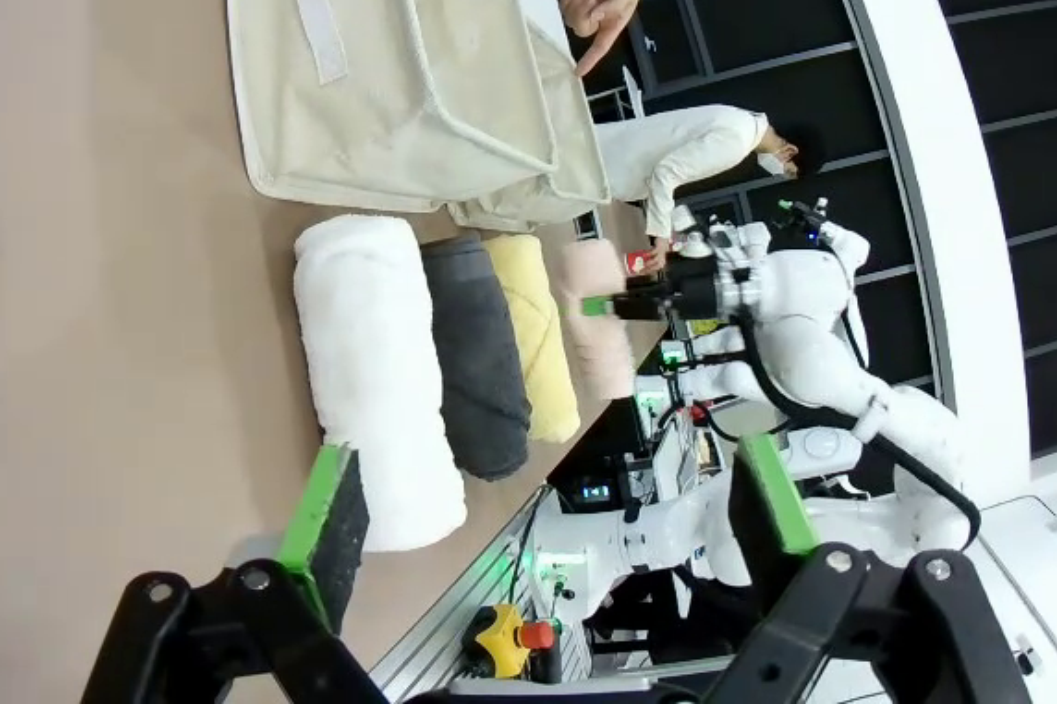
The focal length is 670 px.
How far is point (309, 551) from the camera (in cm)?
10.7
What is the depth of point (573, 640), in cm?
106.3
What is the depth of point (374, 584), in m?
0.42
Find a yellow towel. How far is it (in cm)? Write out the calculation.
Location: (516, 255)
Edges: (511, 237), (560, 440)
Span in pixels = sqrt((560 - 511)^2 + (440 - 237)^2) = 209 px
Real span: about 21.9 cm
Depth = focal length * real span / span in pixels = 670 * 21.9 / 209 = 70.2 cm
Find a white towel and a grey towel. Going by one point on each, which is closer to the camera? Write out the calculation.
White towel: at (364, 305), depth: about 38.7 cm
Grey towel: at (485, 403), depth: about 53.8 cm
Comparison: 38.7 < 53.8
Answer: white towel
